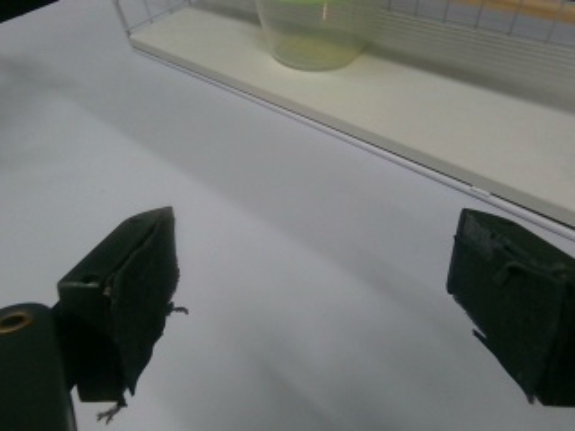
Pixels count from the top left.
> i need the depth for point (478, 299)
8.8 centimetres
> Distance of point (272, 162) from the lens?
24.9 centimetres
> Report the depth value at point (405, 119).
24.5 centimetres
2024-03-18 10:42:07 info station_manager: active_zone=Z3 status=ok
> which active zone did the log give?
the log gives the active zone as Z3.
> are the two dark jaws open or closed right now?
open, wide apart
> Give the depth of the tub at (311, 35) relative to the camera.
26.7 centimetres
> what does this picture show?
two worn dark gripper fingers over an empty white surface, with a see-through plastic container on a pale ledge by some wire mesh behind.
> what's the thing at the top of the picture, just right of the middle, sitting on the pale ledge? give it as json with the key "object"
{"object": "translucent plastic container"}
